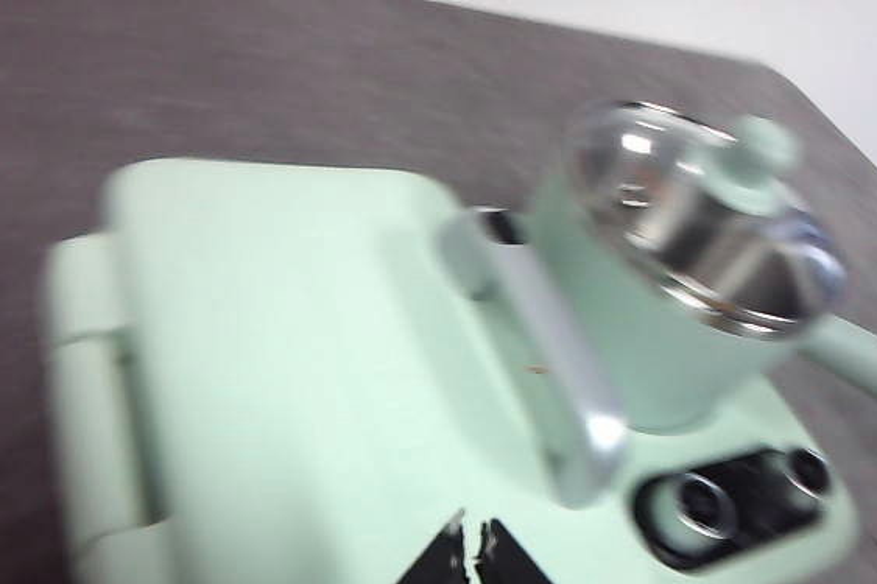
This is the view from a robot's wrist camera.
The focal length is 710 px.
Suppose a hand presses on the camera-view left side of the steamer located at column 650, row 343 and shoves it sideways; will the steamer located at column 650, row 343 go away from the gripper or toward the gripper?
Away from the gripper.
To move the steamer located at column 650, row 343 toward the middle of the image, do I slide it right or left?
Left.
